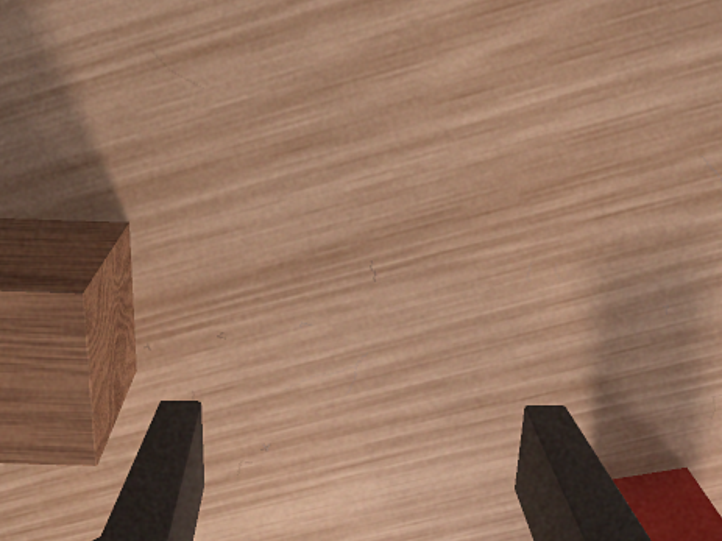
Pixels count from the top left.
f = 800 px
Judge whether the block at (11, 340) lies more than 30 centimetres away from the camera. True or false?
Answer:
false
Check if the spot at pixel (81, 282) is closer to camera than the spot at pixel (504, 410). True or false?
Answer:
true
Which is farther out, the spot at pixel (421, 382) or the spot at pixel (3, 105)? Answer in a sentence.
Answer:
Checking the spot at pixel (421, 382) against the spot at pixel (3, 105), the farther from the camera turns out to be the spot at pixel (421, 382).
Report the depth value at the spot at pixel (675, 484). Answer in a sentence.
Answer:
The spot at pixel (675, 484) lies at roughly 26.2 centimetres from the camera.
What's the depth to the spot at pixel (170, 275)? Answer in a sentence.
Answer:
The spot at pixel (170, 275) has a depth from the camera of 23.2 centimetres.
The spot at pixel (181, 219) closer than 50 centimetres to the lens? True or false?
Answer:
true
